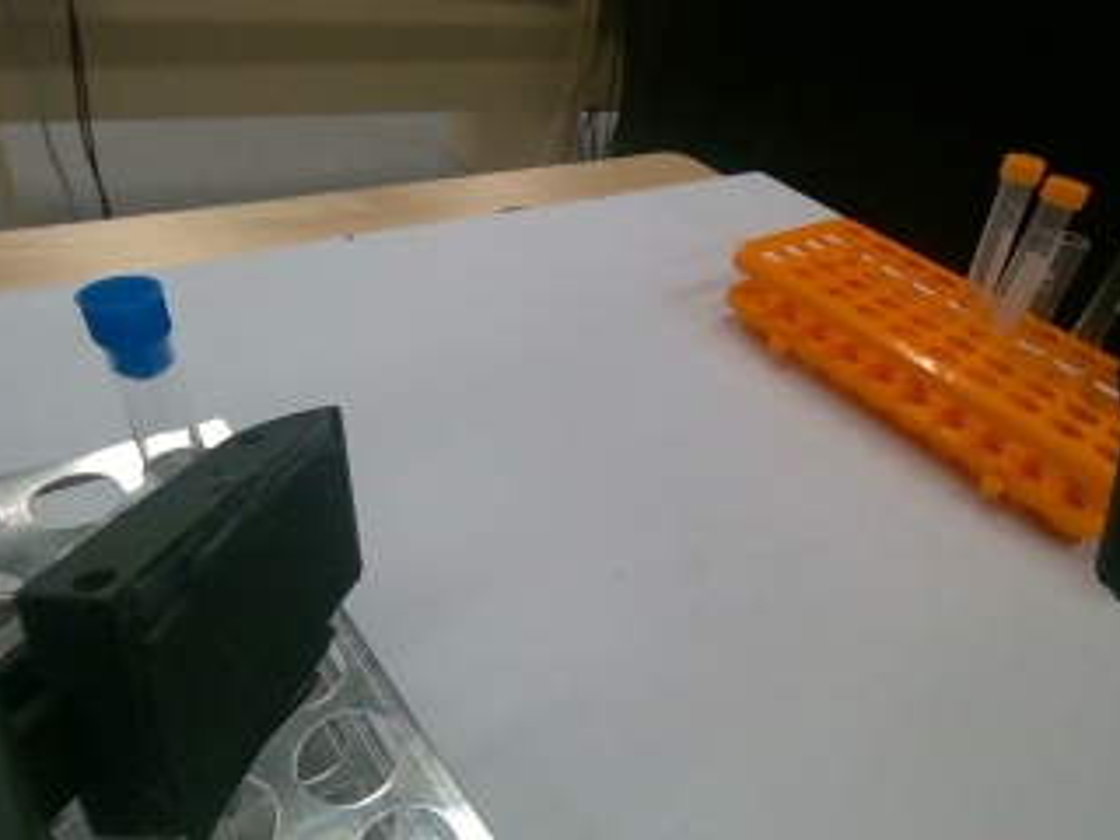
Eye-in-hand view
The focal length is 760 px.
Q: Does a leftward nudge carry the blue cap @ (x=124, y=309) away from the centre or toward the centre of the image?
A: away from the centre
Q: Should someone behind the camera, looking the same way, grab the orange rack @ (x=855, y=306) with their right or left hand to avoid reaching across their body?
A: right
